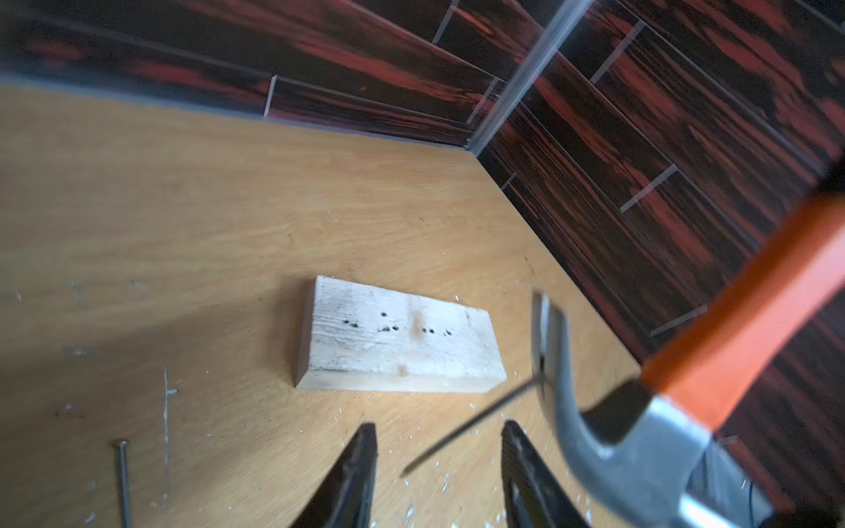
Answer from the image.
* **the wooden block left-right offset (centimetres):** left: 4.1
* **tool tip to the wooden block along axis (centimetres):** 13.7
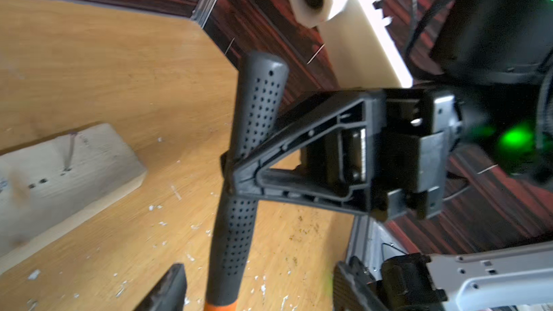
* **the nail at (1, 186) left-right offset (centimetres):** left: 21.5
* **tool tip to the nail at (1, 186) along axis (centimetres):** 9.6
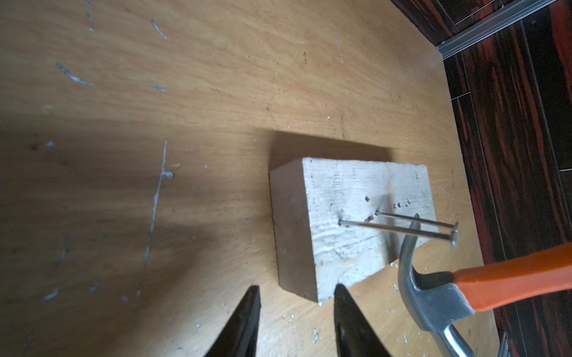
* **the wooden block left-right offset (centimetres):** right: 2.0
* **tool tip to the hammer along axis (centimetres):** 3.8
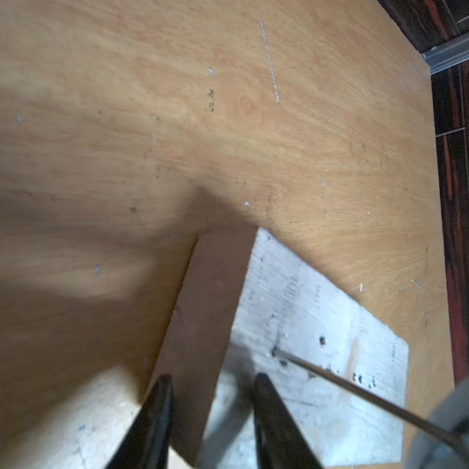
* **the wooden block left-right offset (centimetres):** right: 2.0
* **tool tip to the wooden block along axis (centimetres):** 1.8
